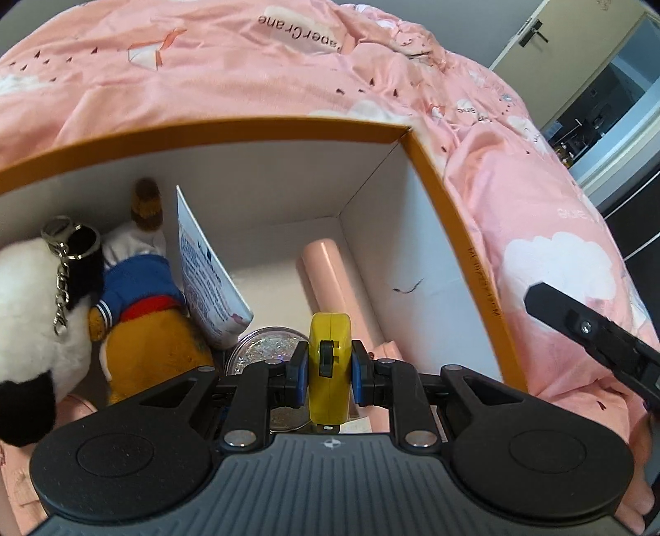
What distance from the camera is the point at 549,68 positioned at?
135.6 cm

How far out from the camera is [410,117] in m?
0.347

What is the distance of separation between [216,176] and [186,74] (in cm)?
21.9

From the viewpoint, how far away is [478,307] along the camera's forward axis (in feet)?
0.539

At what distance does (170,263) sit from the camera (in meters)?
0.194

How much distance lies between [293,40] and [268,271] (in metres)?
0.460

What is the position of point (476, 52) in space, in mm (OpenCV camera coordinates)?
(947, -1462, 1452)

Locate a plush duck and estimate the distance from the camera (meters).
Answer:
(140, 297), 0.135 meters

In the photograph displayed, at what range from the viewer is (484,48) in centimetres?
141.0

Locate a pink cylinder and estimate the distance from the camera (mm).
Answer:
(330, 276), 218 mm

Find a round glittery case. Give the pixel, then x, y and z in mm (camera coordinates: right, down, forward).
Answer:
(268, 351), at (-42, 50, 199)

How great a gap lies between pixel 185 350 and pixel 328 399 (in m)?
0.073

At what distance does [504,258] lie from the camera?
0.302 metres

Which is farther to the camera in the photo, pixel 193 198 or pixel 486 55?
pixel 486 55

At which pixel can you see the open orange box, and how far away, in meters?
[256,130], 0.134 meters

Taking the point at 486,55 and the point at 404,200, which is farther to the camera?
the point at 486,55

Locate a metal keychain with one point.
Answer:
(62, 264)

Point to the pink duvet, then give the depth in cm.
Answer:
[206,70], 27.6 cm

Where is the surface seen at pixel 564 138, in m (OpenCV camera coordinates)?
(3.151, -1.865, 2.961)

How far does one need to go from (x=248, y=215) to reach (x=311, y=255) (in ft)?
0.176

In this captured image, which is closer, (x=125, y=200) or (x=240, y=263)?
(x=125, y=200)

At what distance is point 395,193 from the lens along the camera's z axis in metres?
0.202

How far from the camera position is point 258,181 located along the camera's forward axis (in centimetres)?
17.7
